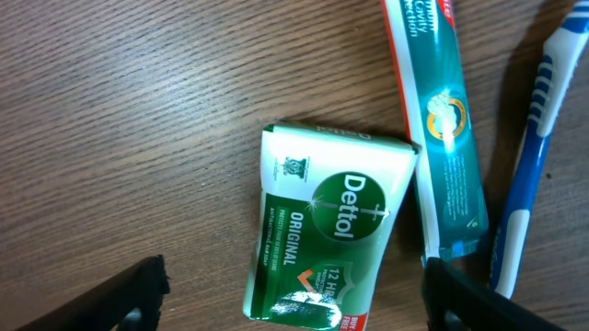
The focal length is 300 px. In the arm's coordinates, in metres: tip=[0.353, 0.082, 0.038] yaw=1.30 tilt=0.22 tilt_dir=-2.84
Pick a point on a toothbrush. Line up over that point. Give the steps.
Toothbrush: at (565, 44)
Where the gripper would land: (300, 235)
Gap right in the image: about 0.092 m
Gap up in the image: about 0.072 m
Image right, in the arm's axes = (cos(yaw), sin(yaw)) = (cos(1.30), sin(1.30)) = (0.267, 0.964)
Image up, in the arm's axes = (-sin(yaw), cos(yaw)) = (-0.964, 0.267)
Move = gap right * image right + gap up * image up = 0.092 * (0.267, 0.964) + 0.072 * (-0.964, 0.267) = (-0.045, 0.108) m
Goal = tip + move = (0.353, 0.082) + (-0.045, 0.108) = (0.308, 0.190) m
Length of the move = sqrt((-0.045)^2 + 0.108^2) = 0.117 m
Lined up to begin with (within 0.02 m)? 0.117 >= 0.02, so no
